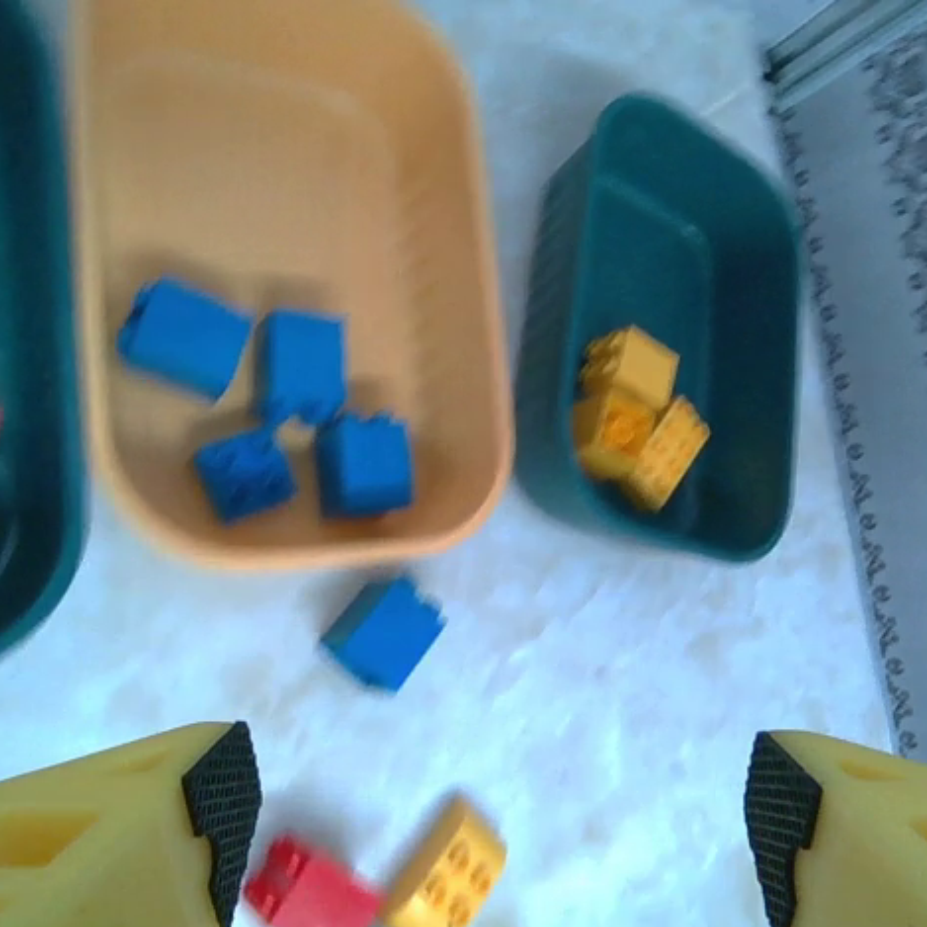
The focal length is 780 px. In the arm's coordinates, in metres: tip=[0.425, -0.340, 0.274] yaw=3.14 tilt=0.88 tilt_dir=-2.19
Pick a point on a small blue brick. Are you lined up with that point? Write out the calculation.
Small blue brick: pixel (244, 469)
Spot straight below the gripper: (124, 685)
Offset right in the picture ≈ 0.032 m
Offset up in the picture ≈ 0.086 m
Picture right, in the arm's axes = (cos(yaw), sin(yaw)) = (cos(3.14), sin(3.14)) = (-1.000, 0.002)
Picture up, in the arm's axes = (-sin(yaw), cos(yaw)) = (-0.002, -1.000)
Move = offset right × picture right + offset up × picture up = 0.032 × (-1.000, 0.002) + 0.086 × (-0.002, -1.000) = (-0.032, -0.086) m
New position = tip + move = (0.425, -0.340) + (-0.032, -0.086) = (0.393, -0.426) m
Length of the move = √((-0.032)² + (-0.086)²) = 0.092 m
Lined up (within 0.02 m)? 0.092 ≥ 0.02, so no
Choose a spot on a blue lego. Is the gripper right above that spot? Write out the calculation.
Blue lego: pixel (182, 337)
Spot straight below the gripper: (124, 685)
Offset right in the picture ≈ 0.001 m
Offset up in the picture ≈ 0.131 m
Picture right, in the arm's axes = (cos(yaw), sin(yaw)) = (cos(3.14), sin(3.14)) = (-1.000, 0.002)
Picture up, in the arm's axes = (-sin(yaw), cos(yaw)) = (-0.002, -1.000)
Move = offset right × picture right + offset up × picture up = 0.001 × (-1.000, 0.002) + 0.131 × (-0.002, -1.000) = (-0.001, -0.131) m
New position = tip + move = (0.425, -0.340) + (-0.001, -0.131) = (0.424, -0.471) m
Length of the move = √((-0.001)² + (-0.131)²) = 0.131 m
Lined up (within 0.02 m)? 0.131 ≥ 0.02, so no
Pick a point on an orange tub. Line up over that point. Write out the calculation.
Orange tub: pixel (279, 153)
Spot straight below the gripper: (124, 685)
Offset right in the picture ≈ 0.040 m
Offset up in the picture ≈ 0.242 m
Picture right, in the arm's axes = (cos(yaw), sin(yaw)) = (cos(3.14), sin(3.14)) = (-1.000, 0.002)
Picture up, in the arm's axes = (-sin(yaw), cos(yaw)) = (-0.002, -1.000)
Move = offset right × picture right + offset up × picture up = 0.040 × (-1.000, 0.002) + 0.242 × (-0.002, -1.000) = (-0.040, -0.242) m
New position = tip + move = (0.425, -0.340) + (-0.040, -0.242) = (0.385, -0.582) m
Length of the move = √((-0.040)² + (-0.242)²) = 0.245 m
Lined up before the move (within 0.02 m)? 0.245 ≥ 0.02, so no
